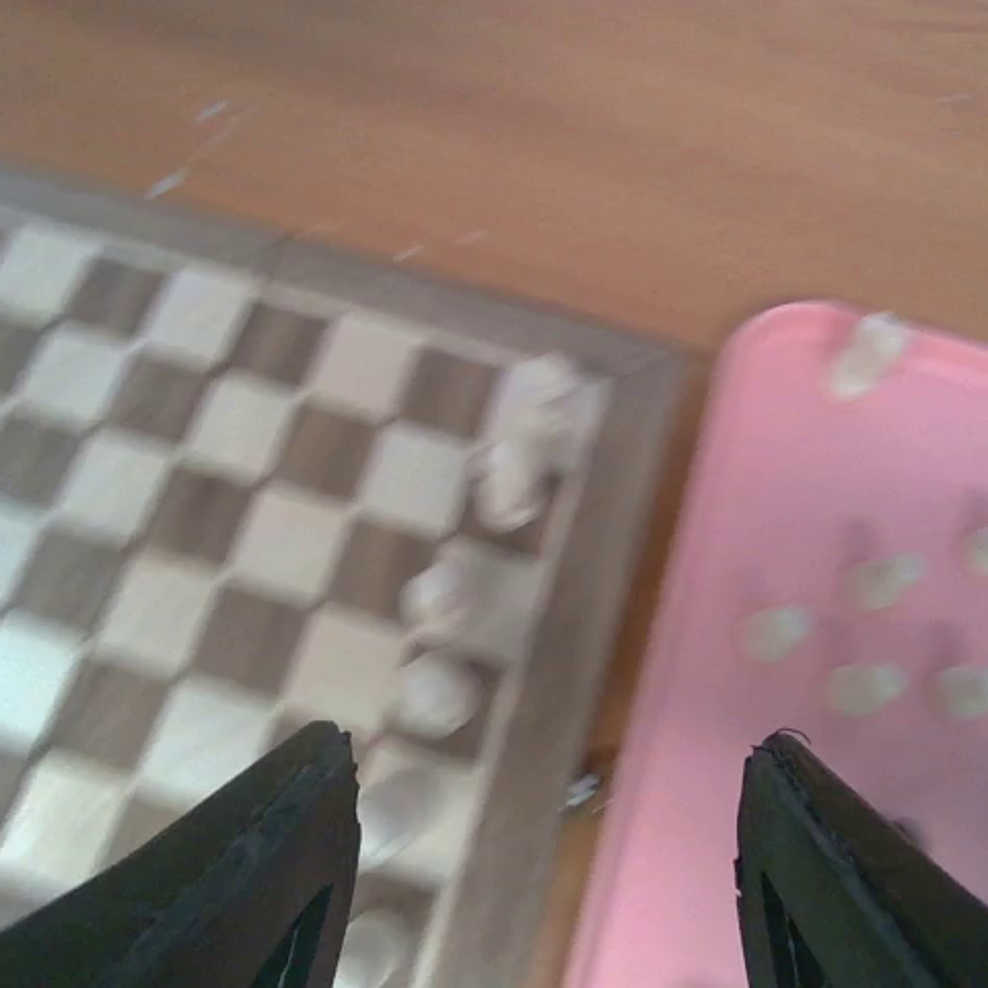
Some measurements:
Q1. Where's the board at <346, 669> relative to the claw, left or right?
A1. left

Q2. Along the gripper's pointing direction, how far is the fingertip plane from the board at <346, 669> in millimeters?
A2. 114 mm

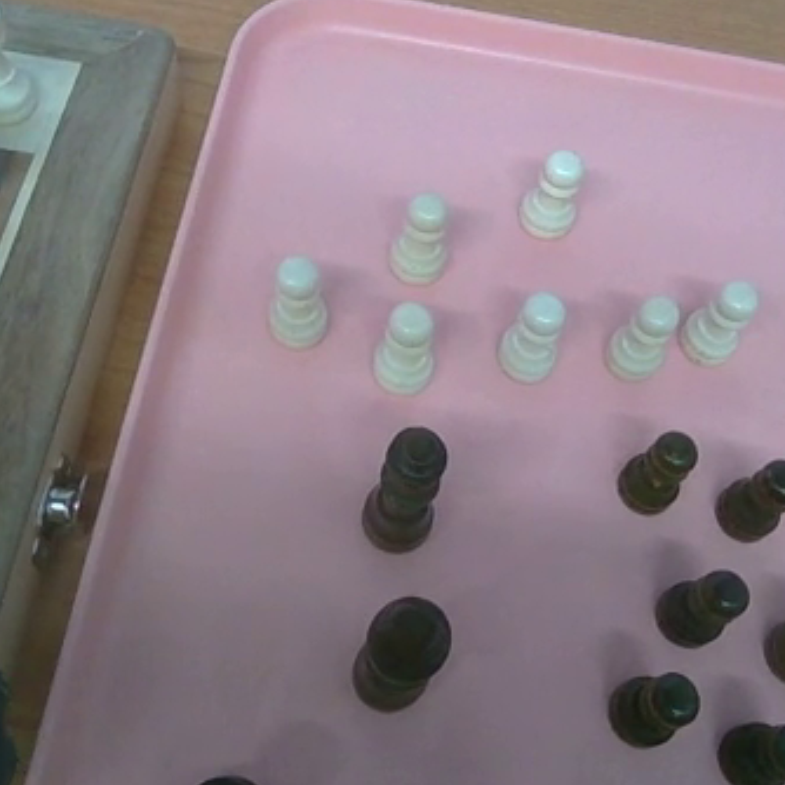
Q3. Where's the metal clasp relative to the claw, left or right?
A3. left

Q4. Along the gripper's pointing direction, how far is the fingertip plane from the pink tray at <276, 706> in millimeters?
A4. 82 mm

